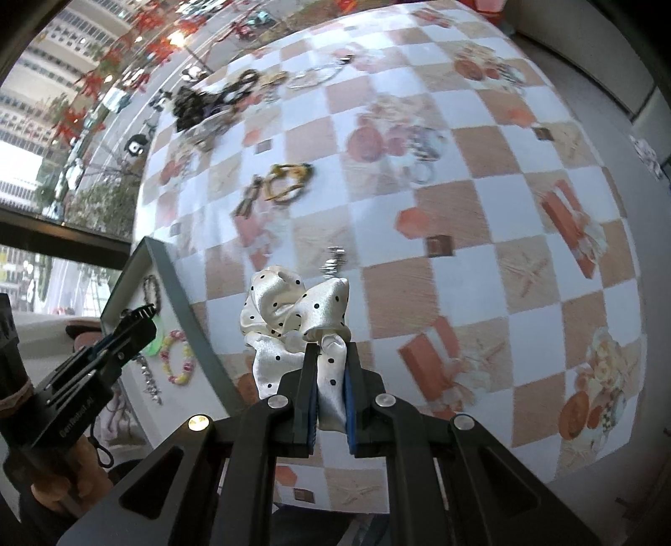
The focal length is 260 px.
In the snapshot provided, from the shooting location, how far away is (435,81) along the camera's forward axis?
0.229 meters

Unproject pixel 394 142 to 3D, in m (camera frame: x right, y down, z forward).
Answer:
(0.071, -0.155, 0.240)

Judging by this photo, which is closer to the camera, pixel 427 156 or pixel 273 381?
pixel 273 381

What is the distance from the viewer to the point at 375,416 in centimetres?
7.3

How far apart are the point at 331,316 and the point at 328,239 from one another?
145mm

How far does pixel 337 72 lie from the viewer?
279 millimetres

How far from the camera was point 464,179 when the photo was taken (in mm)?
212

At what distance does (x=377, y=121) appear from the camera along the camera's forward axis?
24.9cm

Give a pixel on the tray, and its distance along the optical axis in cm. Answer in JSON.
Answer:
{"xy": [180, 303], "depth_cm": 29.0}

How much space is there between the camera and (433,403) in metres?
0.201

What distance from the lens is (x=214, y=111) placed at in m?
0.336

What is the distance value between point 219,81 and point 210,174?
0.273 meters

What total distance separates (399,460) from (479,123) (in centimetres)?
31.3

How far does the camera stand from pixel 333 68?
283mm

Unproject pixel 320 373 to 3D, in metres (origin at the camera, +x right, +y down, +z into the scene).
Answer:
(-0.003, 0.035, 0.102)

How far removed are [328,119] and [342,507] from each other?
454mm

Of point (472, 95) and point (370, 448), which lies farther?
point (472, 95)

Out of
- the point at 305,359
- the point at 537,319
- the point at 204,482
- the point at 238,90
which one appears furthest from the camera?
the point at 238,90

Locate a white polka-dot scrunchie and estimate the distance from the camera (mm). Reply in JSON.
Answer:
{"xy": [294, 311], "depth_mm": 129}
